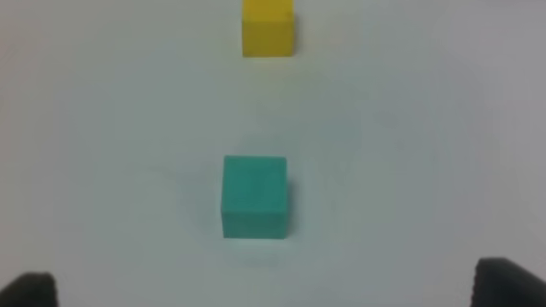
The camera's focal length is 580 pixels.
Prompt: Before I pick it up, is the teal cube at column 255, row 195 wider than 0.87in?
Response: yes

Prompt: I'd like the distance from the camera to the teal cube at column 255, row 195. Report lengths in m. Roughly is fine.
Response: 0.36m

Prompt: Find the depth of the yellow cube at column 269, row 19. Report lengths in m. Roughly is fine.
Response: 0.45m

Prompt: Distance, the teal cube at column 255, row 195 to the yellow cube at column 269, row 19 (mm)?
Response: 154mm

